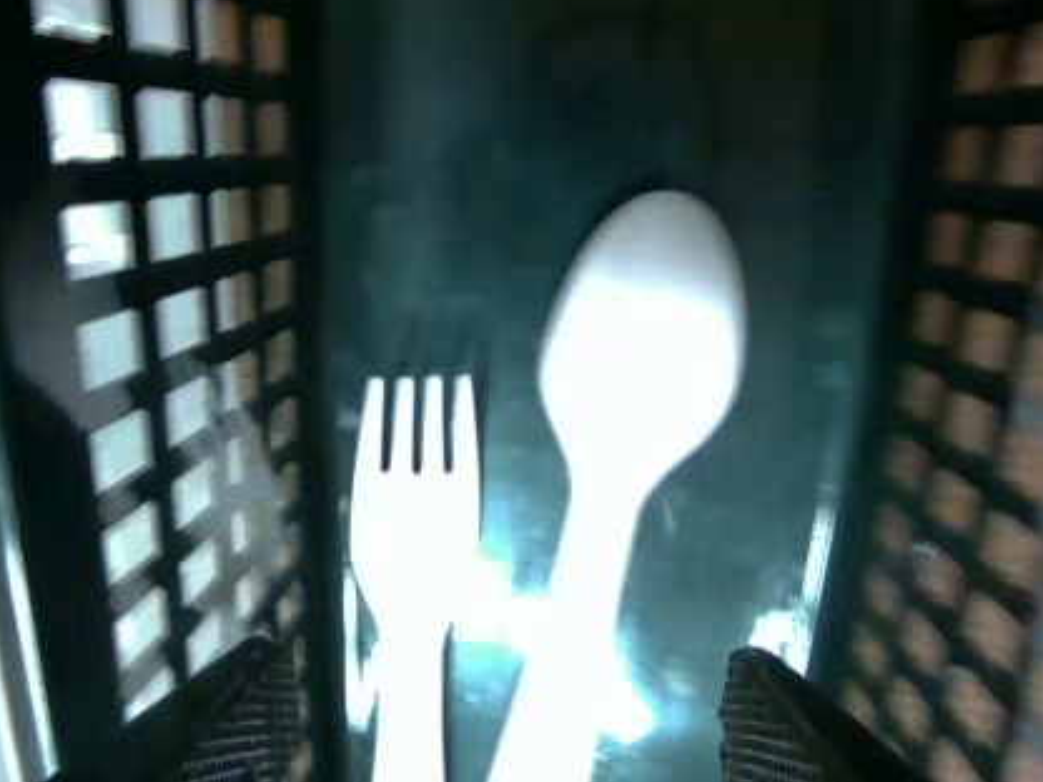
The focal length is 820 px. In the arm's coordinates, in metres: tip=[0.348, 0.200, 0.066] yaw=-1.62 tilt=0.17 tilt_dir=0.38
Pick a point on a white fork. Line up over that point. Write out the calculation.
White fork: at (414, 497)
Spot straight below the gripper: (530, 487)
Gap right in the image ≈ -0.023 m
Gap up in the image ≈ -0.002 m
Image right, in the arm's axes = (cos(yaw), sin(yaw)) = (cos(-1.62), sin(-1.62)) = (-0.049, -0.999)
Image up, in the arm's axes = (-sin(yaw), cos(yaw)) = (0.999, -0.049)
Move = gap right × image right + gap up × image up = -0.023 × (-0.049, -0.999) + (-0.002) × (0.999, -0.049) = (-0.001, 0.023) m
Goal = tip + move = (0.348, 0.200) + (-0.001, 0.023) = (0.347, 0.223) m
Length of the move = √((-0.001)² + 0.023²) = 0.023 m
Lined up before the move (within 0.02 m)? 0.023 ≥ 0.02, so no
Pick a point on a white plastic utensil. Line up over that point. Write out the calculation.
White plastic utensil: at (670, 259)
Spot straight below the gripper: (530, 487)
Gap right in the image ≈ 0.024 m
Gap up in the image ≈ 0.046 m
Image right, in the arm's axes = (cos(yaw), sin(yaw)) = (cos(-1.62), sin(-1.62)) = (-0.049, -0.999)
Image up, in the arm's axes = (-sin(yaw), cos(yaw)) = (0.999, -0.049)
Move = gap right × image right + gap up × image up = 0.024 × (-0.049, -0.999) + 0.046 × (0.999, -0.049) = (0.045, -0.026) m
Goal = tip + move = (0.348, 0.200) + (0.045, -0.026) = (0.393, 0.174) m
Length of the move = √(0.045² + (-0.026)²) = 0.052 m
Lined up before the move (within 0.02 m)? 0.052 ≥ 0.02, so no
